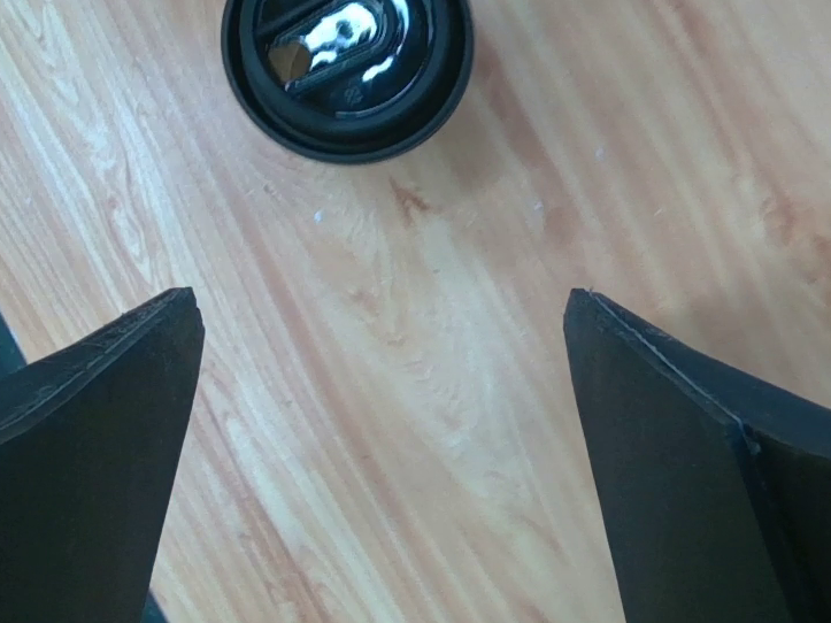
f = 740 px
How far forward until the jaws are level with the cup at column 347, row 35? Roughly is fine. 13 cm.
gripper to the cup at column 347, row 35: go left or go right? Left.
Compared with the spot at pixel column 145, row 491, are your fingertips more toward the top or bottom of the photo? Top.
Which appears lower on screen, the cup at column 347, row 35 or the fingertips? The fingertips.
